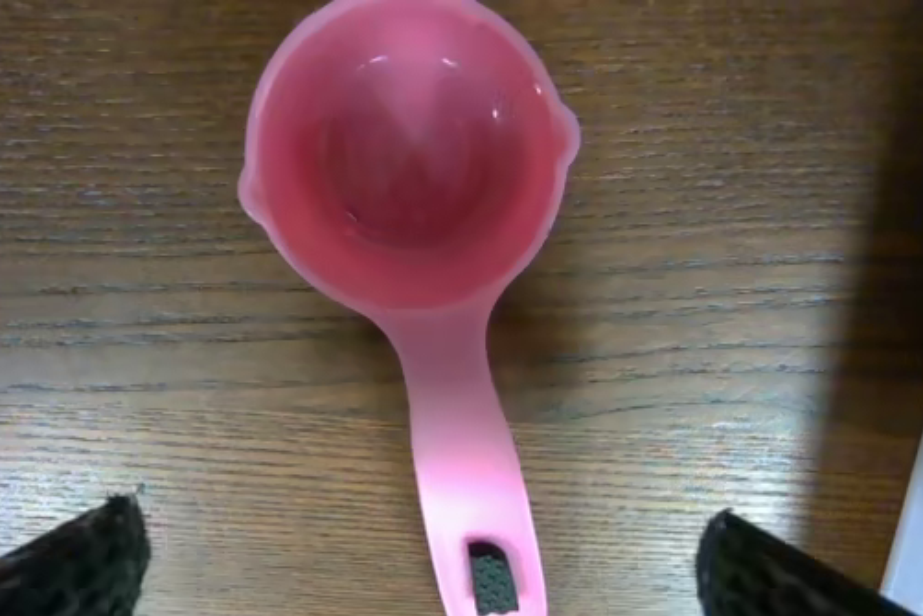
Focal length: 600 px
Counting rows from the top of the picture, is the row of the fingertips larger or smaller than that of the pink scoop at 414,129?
larger
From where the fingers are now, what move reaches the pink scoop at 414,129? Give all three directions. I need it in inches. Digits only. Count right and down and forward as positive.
[-0.1, -2.3, 1.6]
